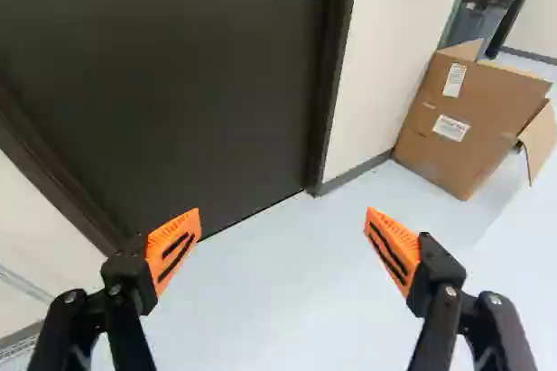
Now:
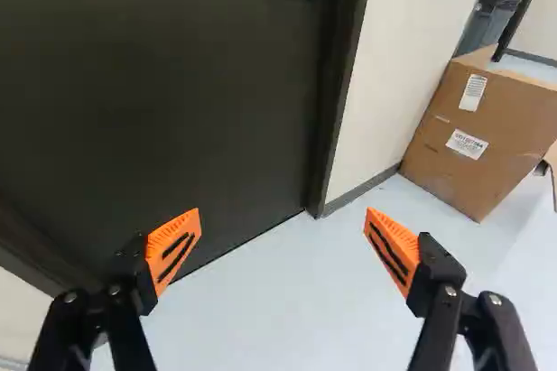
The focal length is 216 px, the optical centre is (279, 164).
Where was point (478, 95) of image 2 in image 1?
[459, 82]
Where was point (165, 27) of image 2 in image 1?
[191, 18]
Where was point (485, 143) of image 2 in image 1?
[466, 126]
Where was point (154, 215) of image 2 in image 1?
[174, 182]
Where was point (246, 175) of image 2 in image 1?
[251, 151]
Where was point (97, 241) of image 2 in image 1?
[126, 202]
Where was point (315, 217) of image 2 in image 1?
[313, 196]
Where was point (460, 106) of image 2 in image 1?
[444, 93]
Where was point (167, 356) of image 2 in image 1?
[183, 307]
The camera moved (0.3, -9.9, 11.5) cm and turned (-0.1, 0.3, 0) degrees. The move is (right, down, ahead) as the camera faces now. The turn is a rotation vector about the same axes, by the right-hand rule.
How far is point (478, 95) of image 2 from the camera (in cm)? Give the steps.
Same point in image 1: (459, 82)
Lens distortion: small
Corrected for the turn = (459, 82) rotated by (0.1, -0.3, 0) degrees = (457, 82)
Parallax in x = 457 − 478 = -21 px
Pixels from centre = 457 − 279 = 178 px
Depth = (focal length × move right − pixels from centre × move ahead) / parallax = (216 × 0.3 − 178 × 11.5) / (-21) = (64.8 − 2047) / (-21) = -1982.2 / (-21) = 94.4 cm
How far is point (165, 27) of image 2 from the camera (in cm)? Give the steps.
Same point in image 1: (191, 18)
Lens distortion: small
Corrected for the turn = (191, 18) rotated by (0.1, -0.3, 0) degrees = (190, 17)
Parallax in x = 190 − 165 = 25 px
Pixels from centre = 190 − 279 = -89 px
Depth = (focal length × move right − pixels from centre × move ahead) / parallax = (216 × 0.3 − (-89) × 11.5) / 25 = (64.8 − (-1023.5)) / 25 = 1088.3 / 25 = 43.5 cm
